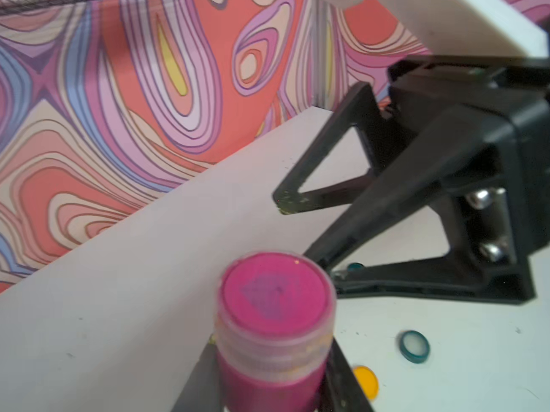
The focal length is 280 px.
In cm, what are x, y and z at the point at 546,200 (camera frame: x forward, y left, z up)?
(9.5, -8.8, 0.2)

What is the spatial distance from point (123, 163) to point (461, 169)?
0.61 m

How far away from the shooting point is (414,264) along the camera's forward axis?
12.4 centimetres

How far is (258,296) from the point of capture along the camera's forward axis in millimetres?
77

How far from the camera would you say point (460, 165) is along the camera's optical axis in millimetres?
95

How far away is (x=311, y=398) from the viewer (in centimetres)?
8.1

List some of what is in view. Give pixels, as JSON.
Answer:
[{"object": "paint jar", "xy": [268, 396]}]

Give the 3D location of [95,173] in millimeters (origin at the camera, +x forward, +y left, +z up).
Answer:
(539, 351, 60)

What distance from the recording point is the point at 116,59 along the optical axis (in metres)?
0.49

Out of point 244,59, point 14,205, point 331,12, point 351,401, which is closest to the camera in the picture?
point 351,401

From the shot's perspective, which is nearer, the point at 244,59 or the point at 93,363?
the point at 93,363

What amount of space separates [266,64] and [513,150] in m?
0.74

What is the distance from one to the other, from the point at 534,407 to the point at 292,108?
771 mm

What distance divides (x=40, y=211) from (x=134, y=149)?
0.630 ft

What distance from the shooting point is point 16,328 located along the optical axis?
0.44 m

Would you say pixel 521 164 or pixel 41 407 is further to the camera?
pixel 41 407

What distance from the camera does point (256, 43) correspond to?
2.273 ft

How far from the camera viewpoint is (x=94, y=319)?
0.43 metres
